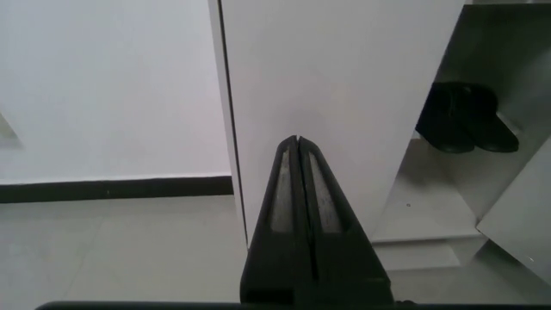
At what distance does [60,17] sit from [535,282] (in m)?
1.112

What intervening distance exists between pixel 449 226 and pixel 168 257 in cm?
62.4

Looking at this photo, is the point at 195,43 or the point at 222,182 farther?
the point at 222,182

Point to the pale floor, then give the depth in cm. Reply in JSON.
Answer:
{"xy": [112, 250], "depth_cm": 68.3}

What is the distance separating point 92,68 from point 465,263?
35.21 inches

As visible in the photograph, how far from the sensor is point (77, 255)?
67.4 cm

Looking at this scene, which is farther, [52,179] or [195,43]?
[52,179]

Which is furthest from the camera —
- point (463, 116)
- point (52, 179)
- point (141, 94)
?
point (52, 179)

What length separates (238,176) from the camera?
38.6 centimetres

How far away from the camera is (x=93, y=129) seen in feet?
2.136

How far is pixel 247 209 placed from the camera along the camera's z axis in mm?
440

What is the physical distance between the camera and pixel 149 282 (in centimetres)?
62.6

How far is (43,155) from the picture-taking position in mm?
692

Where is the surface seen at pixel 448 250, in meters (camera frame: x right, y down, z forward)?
(0.409, 0.216, 0.659)

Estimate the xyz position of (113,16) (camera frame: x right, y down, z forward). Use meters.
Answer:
(-0.288, -0.253, 0.502)

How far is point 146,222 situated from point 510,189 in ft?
2.588

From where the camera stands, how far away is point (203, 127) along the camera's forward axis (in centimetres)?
65.9

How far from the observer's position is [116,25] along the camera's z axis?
512 millimetres
